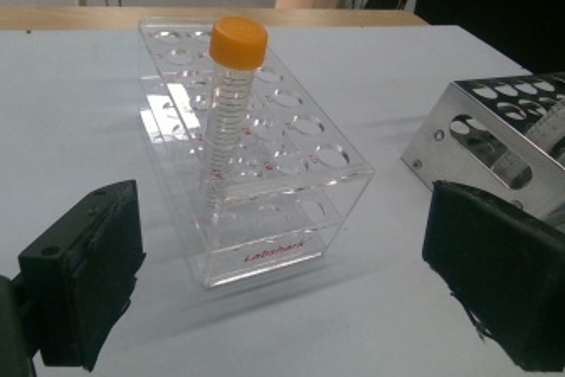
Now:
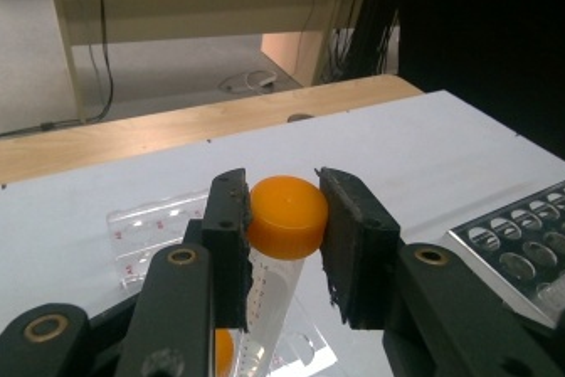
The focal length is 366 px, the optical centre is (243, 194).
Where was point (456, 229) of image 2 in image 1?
[460, 82]
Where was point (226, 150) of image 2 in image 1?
hidden
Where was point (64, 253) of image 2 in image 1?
[87, 86]
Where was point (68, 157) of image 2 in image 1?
[89, 26]
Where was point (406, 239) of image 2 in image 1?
[407, 123]
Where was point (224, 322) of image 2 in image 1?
on the gripper
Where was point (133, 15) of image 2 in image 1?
out of view
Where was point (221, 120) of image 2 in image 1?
hidden
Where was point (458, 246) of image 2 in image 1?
[460, 93]
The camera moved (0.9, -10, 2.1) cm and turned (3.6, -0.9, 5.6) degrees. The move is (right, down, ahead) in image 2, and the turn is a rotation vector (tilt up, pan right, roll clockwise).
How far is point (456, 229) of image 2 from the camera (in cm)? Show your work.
Match in image 1: (460, 82)
Lens distortion: small
Corrected for the turn = (460, 82) rotated by (-3.6, 0.9, -5.6) degrees = (453, 85)
Shift in y = 85 - 229 = -144 px
Pixels from centre = 85 - 194 = -109 px
Depth = (focal length * move down - pixels from centre * move ahead) / shift = (366 * (-10) - (-109) * 2.1) / (-144) = (-3660 - (-228.9)) / (-144) = -3431.1 / (-144) = 23.8 cm
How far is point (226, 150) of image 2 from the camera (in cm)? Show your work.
Match in image 1: hidden, so can't triangulate
Depth by eye ~ 39.0 cm
